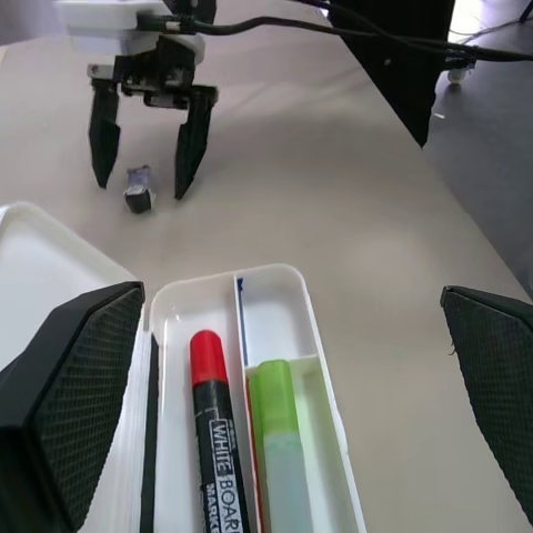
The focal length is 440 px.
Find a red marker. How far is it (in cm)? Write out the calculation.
Location: (219, 463)
Opposite edges: (196, 434), (235, 430)
Size in pixels = √((235 − 196)² + (434 − 430)²) = 39 px
Real size ≈ 1.6 cm
Depth = focal length × real size / size in pixels = 440 × 1.6 / 39 = 18.1 cm
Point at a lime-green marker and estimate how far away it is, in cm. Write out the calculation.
Location: (289, 511)
Opposite edges: (262, 450), (301, 445)
Size in pixels = √((301 − 262)² + (450 − 445)²) = 39 px
Real size ≈ 1.5 cm
Depth = focal length × real size / size in pixels = 440 × 1.5 / 39 = 16.9 cm
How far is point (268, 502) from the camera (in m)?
0.162
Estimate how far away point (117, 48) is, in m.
0.246
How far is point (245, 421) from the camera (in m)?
0.191
